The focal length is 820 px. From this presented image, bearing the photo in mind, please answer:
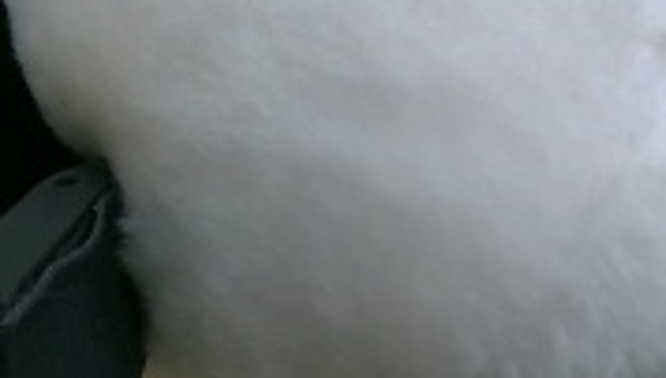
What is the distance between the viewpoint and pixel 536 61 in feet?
0.251

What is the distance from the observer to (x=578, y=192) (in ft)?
0.248

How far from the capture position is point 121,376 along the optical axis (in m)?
0.088

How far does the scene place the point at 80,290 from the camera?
7.8cm

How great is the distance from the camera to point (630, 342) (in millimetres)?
77

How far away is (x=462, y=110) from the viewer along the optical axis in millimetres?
77

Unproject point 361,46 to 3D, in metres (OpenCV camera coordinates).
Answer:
(0.003, -0.014, 0.078)

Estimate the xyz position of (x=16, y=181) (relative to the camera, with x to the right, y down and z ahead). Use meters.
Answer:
(-0.041, -0.001, 0.109)

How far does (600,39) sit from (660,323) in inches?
1.11

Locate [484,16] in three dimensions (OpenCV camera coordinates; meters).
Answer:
(0.015, -0.016, 0.077)

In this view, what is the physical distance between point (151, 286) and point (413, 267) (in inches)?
1.20

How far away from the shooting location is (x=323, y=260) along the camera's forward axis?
8.1 cm

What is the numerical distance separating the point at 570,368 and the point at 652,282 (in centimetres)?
1.1

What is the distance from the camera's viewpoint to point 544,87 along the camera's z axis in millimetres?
76

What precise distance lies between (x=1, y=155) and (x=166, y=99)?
0.034 m

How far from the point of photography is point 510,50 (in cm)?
7.7
